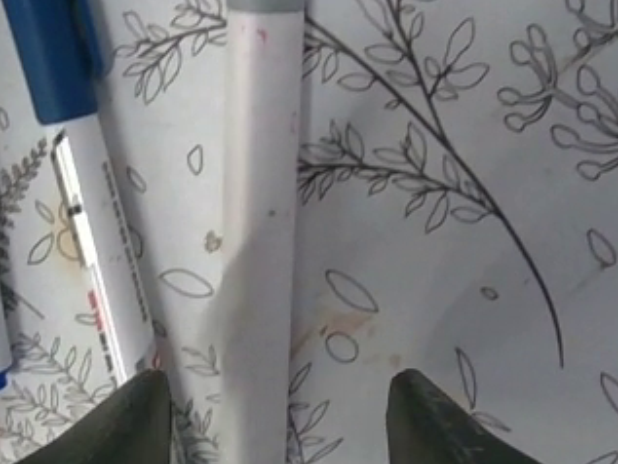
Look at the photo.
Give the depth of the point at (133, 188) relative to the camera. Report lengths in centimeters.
15.8 cm
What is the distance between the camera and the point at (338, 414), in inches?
6.3 in
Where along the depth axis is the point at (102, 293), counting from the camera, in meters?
0.154 m
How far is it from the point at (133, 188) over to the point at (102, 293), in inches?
0.8 in
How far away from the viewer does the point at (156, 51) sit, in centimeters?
15.0 cm
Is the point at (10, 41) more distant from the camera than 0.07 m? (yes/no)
Yes
